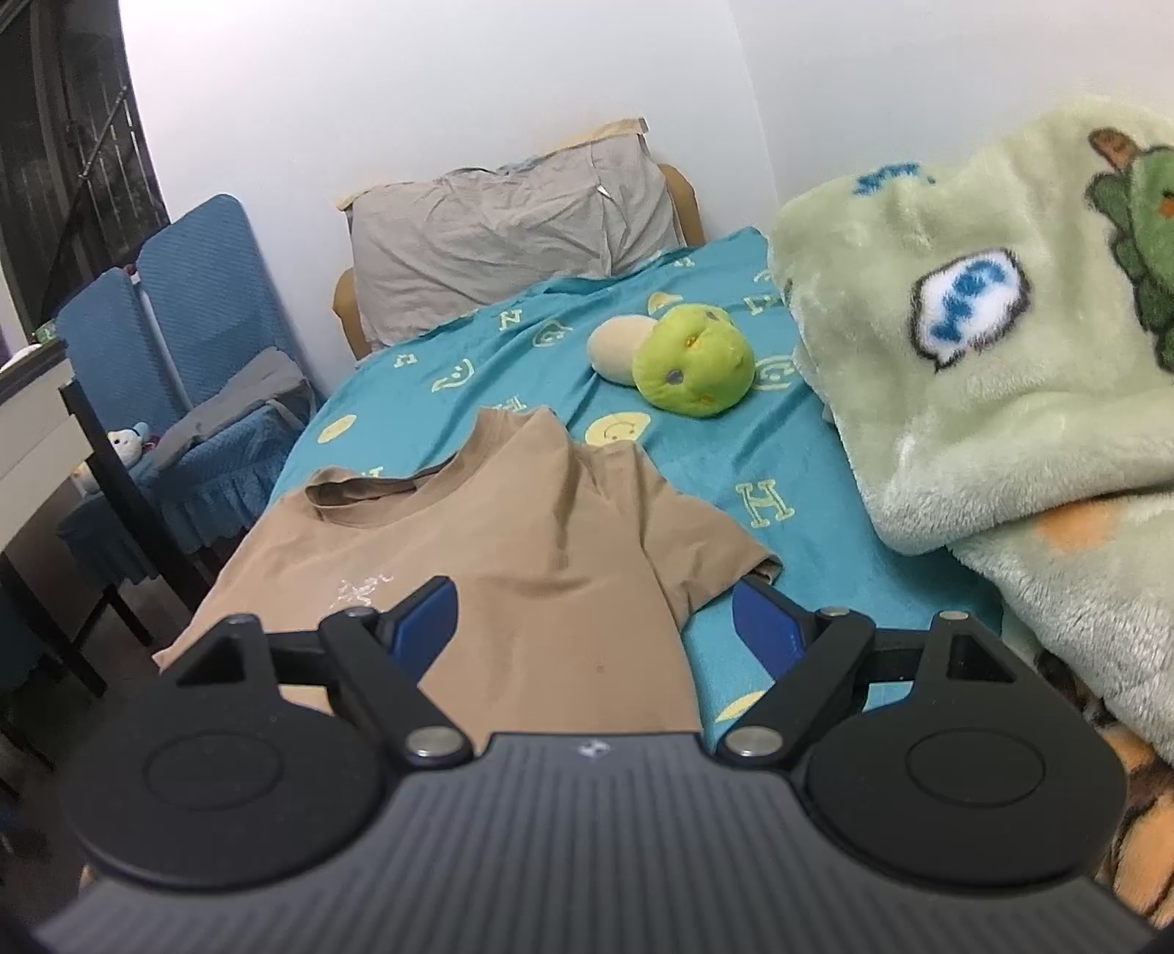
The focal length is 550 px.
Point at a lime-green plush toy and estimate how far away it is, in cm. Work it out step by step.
Position in the image: (695, 362)
Endpoints: (663, 316), (683, 415)
Apparent size = √((683 - 663)² + (415 - 316)²) = 101 px
Actual size ≈ 10.1 cm
Depth = focal length × actual size / apparent size = 550 × 10.1 / 101 = 55.0 cm
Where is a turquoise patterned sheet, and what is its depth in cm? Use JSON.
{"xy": [768, 461], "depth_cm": 44.8}
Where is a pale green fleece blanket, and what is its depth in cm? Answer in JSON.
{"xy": [984, 312], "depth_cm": 21.1}
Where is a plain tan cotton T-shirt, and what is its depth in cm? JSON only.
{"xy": [577, 561], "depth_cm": 35.8}
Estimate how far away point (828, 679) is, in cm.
7.0
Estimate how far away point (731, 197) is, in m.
1.21
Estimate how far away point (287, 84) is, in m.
0.92
